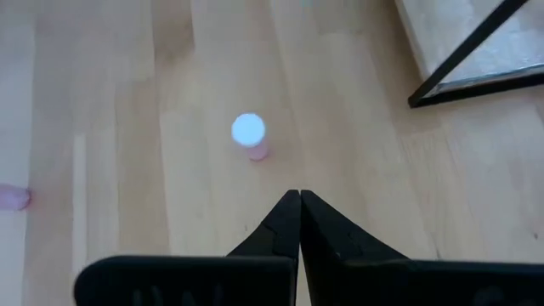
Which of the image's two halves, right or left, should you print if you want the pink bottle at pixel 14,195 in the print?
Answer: Left
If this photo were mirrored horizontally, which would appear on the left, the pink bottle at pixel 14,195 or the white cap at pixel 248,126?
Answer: The white cap
